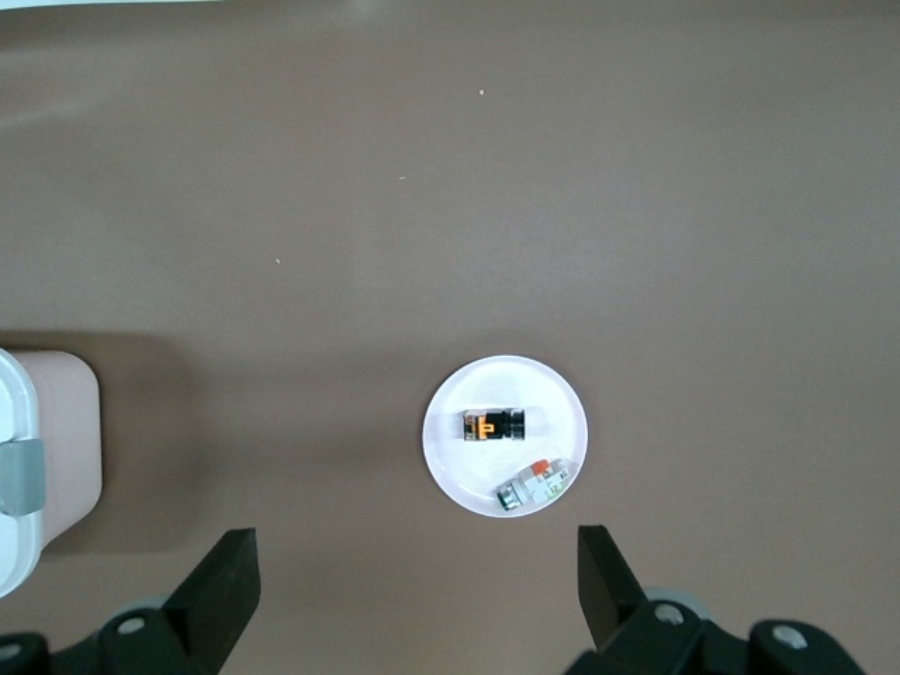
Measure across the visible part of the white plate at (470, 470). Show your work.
True size ≈ 18.5 cm
Edges: (423, 436), (587, 436)
Size in pixels = 587 − 423 = 164 px
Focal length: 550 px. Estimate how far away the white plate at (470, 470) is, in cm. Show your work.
Distance = focal length × true size / size in pixels = 550 × 18.5 / 164 = 62.0 cm
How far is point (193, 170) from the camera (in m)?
0.61
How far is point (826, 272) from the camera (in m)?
0.61
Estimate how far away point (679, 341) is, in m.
0.62
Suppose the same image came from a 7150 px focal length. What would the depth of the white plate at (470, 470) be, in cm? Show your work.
Distance = focal length × true size / size in pixels = 7150 × 18.5 / 164 = 806.6 cm
